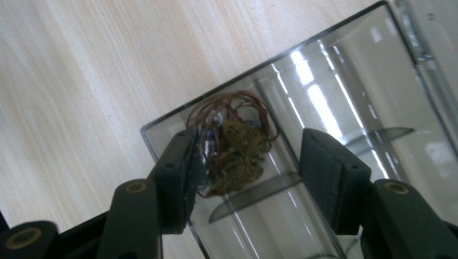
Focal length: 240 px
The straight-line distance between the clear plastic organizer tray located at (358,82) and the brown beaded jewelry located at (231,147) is 89 mm.
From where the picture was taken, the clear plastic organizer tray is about 146 mm away.
